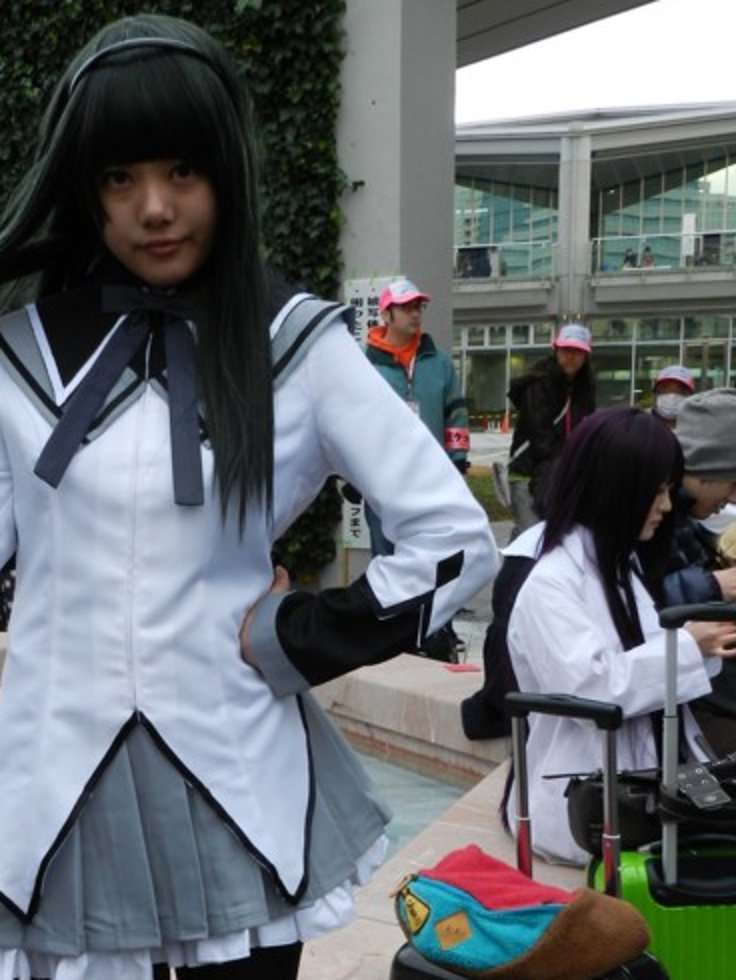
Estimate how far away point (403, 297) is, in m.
6.33
